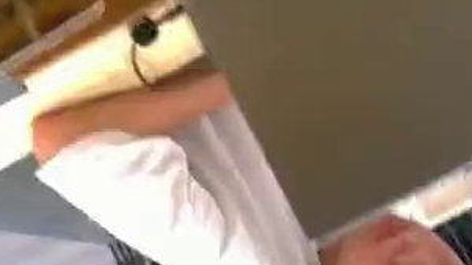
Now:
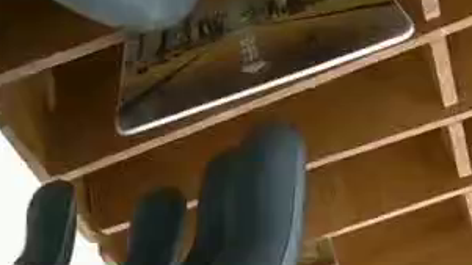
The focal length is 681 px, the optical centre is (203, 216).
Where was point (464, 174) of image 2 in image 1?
out of view
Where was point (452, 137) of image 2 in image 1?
out of view
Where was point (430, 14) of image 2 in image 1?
out of view
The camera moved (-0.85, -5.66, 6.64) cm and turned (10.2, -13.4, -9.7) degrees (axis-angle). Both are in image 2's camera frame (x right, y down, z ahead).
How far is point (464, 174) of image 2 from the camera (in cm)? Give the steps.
In image 1: out of view, so can't triangulate
Depth by eye ≈ 18.2 cm
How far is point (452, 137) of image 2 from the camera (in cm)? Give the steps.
In image 1: out of view, so can't triangulate
Depth by eye ≈ 17.3 cm
